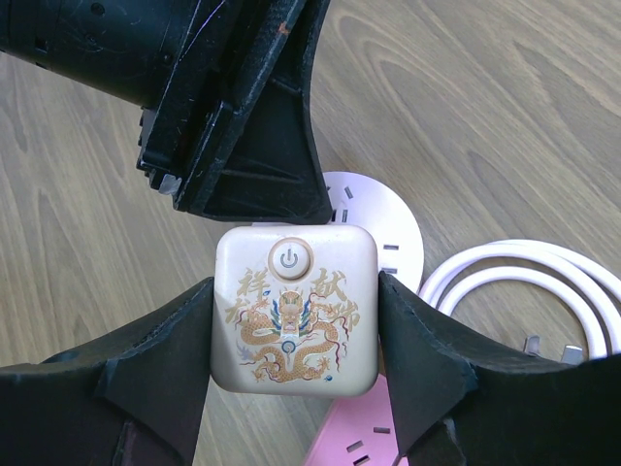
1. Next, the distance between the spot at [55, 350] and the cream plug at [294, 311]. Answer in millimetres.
Around 226 mm.
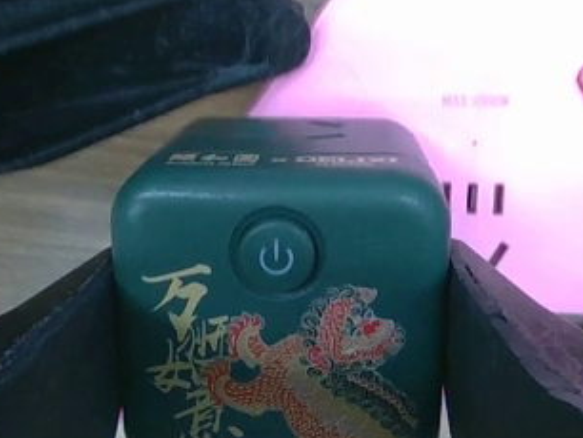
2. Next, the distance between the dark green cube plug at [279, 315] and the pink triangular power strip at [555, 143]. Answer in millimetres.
Around 80 mm.
